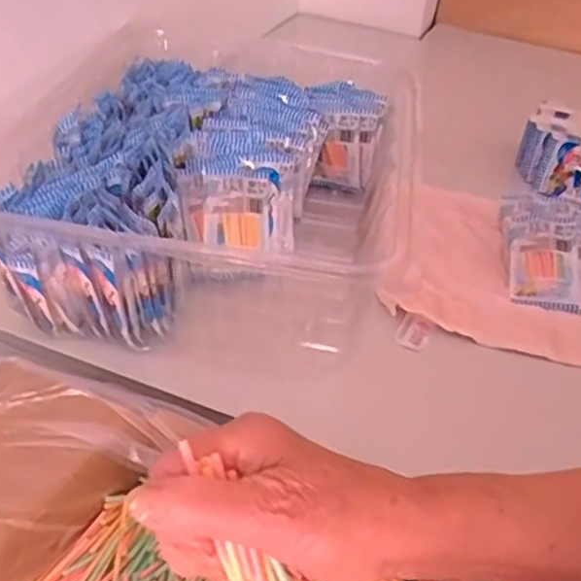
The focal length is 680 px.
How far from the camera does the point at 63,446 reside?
0.460 metres

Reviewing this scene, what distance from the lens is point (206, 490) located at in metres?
0.268

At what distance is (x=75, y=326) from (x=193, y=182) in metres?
0.179

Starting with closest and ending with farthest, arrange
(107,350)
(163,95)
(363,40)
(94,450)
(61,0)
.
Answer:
1. (94,450)
2. (107,350)
3. (61,0)
4. (163,95)
5. (363,40)

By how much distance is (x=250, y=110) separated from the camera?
74.0cm

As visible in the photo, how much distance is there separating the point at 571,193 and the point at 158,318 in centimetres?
55.2

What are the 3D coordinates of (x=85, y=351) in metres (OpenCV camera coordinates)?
(-0.168, 0.050, 0.557)

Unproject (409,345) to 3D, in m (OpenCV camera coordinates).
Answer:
(0.106, 0.049, 0.607)

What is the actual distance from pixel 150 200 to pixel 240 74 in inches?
11.96

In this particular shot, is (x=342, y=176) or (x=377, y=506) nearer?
(x=377, y=506)

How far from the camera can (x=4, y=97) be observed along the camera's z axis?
0.627m

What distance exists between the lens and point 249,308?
0.585m

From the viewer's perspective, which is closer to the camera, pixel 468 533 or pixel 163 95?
pixel 468 533

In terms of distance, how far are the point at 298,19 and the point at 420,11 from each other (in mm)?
267

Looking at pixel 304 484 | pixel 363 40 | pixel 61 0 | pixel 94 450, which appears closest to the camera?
pixel 304 484

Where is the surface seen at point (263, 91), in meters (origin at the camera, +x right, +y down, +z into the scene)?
(-0.030, -0.223, 0.775)

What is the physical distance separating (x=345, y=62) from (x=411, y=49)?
22.34 inches

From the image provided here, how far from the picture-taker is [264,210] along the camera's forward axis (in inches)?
26.29

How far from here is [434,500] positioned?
0.286m

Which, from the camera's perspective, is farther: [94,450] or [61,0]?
[61,0]

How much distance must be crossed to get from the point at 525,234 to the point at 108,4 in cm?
50.2

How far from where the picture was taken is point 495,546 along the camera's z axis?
11.63 inches

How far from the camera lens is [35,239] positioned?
20.01 inches
